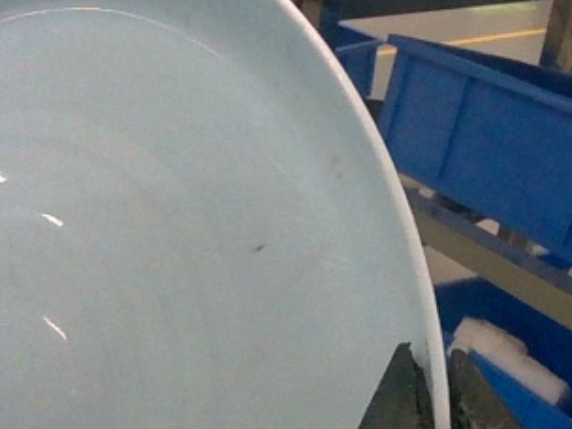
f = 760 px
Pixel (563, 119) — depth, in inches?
32.4 inches
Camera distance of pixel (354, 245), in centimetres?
11.0 centimetres
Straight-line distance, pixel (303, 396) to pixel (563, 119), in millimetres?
787 millimetres
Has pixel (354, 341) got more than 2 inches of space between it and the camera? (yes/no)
yes
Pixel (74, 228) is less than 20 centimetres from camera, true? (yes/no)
yes
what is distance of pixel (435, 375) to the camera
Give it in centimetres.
8.8 centimetres
